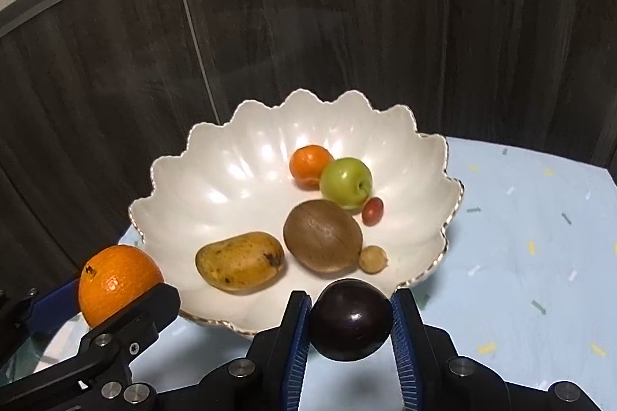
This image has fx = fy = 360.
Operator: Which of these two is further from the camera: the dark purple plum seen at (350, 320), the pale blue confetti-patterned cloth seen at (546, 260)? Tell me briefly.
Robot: That's the pale blue confetti-patterned cloth.
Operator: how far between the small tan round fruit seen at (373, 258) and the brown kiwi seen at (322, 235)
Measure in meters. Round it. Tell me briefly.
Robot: Approximately 0.05 metres.
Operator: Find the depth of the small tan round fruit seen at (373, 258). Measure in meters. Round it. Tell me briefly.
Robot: The small tan round fruit seen at (373, 258) sits about 0.28 metres away.
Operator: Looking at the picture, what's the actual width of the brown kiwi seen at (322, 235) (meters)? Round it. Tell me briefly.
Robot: I'd put it at 0.07 metres.
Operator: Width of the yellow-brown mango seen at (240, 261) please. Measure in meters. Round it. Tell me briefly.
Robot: Somewhere near 0.05 metres.
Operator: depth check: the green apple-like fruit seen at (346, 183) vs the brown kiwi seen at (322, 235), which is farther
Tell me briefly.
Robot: The green apple-like fruit is farther.
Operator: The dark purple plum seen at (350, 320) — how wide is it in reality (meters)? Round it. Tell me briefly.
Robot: That'd be about 0.03 metres.
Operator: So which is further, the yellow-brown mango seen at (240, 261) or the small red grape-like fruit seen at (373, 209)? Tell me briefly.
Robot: It's the small red grape-like fruit.
